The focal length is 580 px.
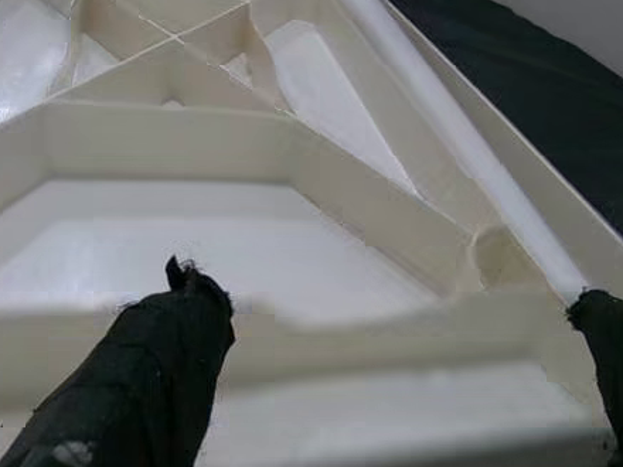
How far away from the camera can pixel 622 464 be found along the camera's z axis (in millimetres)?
81

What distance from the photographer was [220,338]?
10.2 centimetres

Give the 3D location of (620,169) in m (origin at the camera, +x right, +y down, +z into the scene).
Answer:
(0.189, -0.039, 0.335)

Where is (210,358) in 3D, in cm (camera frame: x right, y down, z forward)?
(-1.6, 2.0, 9.6)

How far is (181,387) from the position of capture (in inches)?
3.20

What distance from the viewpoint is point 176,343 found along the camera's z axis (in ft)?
0.272

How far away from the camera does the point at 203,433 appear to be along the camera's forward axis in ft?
0.304

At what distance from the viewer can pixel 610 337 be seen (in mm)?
89

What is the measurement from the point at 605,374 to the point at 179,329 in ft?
0.223

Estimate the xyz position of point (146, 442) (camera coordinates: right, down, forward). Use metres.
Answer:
(-0.019, 0.025, 0.071)

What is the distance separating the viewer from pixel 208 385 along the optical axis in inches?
3.73

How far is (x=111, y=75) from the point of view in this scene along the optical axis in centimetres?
23.5

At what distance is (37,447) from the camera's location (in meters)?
0.061
